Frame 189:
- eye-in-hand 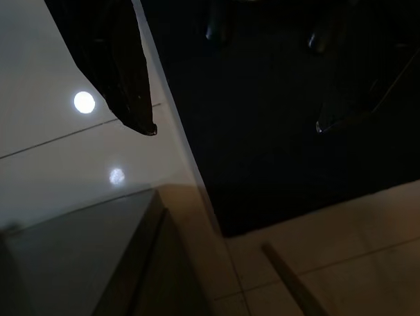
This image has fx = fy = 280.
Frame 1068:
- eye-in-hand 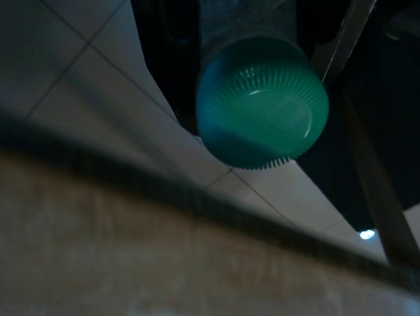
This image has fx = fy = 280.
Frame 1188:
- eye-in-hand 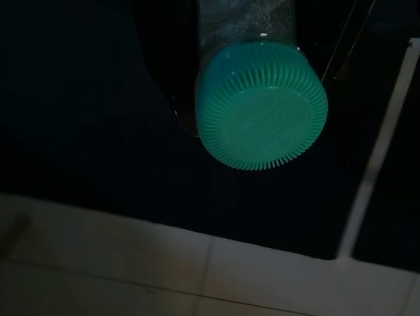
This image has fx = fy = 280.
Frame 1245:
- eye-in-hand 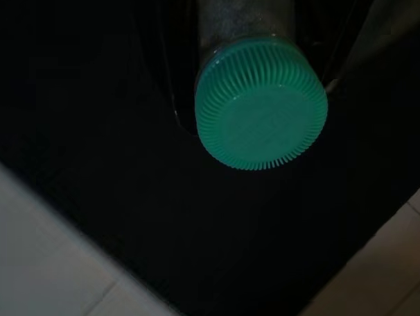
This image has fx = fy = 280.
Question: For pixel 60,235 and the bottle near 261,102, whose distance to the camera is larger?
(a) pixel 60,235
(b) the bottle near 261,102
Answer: (a) pixel 60,235

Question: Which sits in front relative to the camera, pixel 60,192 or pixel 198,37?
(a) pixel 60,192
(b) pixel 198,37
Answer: (b) pixel 198,37

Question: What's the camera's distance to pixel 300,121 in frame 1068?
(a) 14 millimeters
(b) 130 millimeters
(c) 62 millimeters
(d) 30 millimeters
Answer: (c) 62 millimeters

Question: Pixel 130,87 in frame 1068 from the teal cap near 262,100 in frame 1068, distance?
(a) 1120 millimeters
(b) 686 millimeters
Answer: (b) 686 millimeters

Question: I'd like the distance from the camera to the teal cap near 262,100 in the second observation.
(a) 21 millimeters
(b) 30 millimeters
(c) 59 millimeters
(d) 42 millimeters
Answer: (c) 59 millimeters

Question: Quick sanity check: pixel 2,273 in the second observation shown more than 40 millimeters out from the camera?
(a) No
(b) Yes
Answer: (b) Yes

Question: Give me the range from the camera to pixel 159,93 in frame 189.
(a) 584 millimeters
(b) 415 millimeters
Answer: (a) 584 millimeters

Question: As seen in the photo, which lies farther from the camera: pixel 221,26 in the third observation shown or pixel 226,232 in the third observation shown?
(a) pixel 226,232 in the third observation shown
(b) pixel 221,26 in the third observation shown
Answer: (a) pixel 226,232 in the third observation shown

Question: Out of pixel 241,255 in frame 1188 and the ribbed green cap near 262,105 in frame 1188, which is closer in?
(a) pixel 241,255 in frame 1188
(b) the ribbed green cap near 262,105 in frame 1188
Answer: (b) the ribbed green cap near 262,105 in frame 1188

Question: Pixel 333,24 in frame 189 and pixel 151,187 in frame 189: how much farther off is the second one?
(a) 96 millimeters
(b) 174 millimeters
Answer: (a) 96 millimeters

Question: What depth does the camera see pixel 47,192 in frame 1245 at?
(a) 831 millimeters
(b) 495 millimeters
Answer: (b) 495 millimeters

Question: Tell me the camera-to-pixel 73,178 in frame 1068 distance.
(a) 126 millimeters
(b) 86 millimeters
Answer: (b) 86 millimeters

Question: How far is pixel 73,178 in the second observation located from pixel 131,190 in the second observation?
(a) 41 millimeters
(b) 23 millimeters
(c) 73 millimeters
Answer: (b) 23 millimeters

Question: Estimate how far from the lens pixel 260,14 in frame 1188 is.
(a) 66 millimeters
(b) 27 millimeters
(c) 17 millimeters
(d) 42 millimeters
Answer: (a) 66 millimeters

